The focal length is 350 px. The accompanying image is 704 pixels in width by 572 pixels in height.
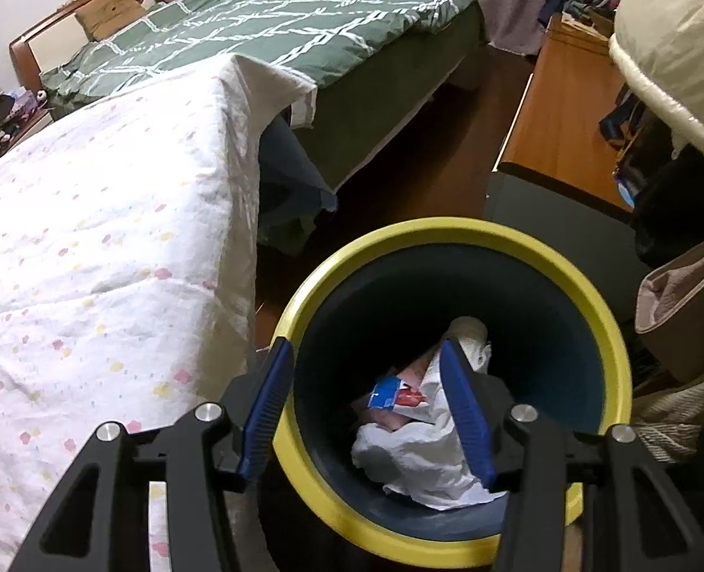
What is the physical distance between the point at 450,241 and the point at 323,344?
0.121 meters

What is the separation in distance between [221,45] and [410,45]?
657 mm

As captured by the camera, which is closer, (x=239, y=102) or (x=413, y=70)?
(x=239, y=102)

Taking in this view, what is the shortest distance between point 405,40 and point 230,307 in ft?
3.612

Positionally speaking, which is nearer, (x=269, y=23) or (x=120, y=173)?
(x=120, y=173)

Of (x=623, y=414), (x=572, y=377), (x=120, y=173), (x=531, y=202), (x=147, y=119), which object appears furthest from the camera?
(x=531, y=202)

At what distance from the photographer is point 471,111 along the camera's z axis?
1.595 metres

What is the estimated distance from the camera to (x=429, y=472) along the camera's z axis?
0.793 feet

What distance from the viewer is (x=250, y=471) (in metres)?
0.068

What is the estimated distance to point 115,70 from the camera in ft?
3.385

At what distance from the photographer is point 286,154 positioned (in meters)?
0.455

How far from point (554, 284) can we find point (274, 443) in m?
0.217

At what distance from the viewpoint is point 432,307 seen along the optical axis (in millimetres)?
296

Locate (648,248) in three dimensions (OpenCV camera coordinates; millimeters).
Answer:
(301, -31, 258)

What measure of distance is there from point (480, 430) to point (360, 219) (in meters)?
1.171

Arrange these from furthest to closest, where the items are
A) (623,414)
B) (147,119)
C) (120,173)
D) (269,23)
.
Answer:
1. (269,23)
2. (147,119)
3. (120,173)
4. (623,414)

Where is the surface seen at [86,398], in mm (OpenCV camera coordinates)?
(-145, 64, 142)

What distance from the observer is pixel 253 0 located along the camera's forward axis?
4.612ft

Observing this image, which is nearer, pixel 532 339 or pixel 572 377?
pixel 572 377

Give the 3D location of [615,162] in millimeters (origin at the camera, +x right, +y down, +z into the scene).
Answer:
(468, -210, 459)

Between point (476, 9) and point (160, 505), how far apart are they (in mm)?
2165

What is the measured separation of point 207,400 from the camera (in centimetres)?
16.4

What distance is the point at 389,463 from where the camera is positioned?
0.833ft
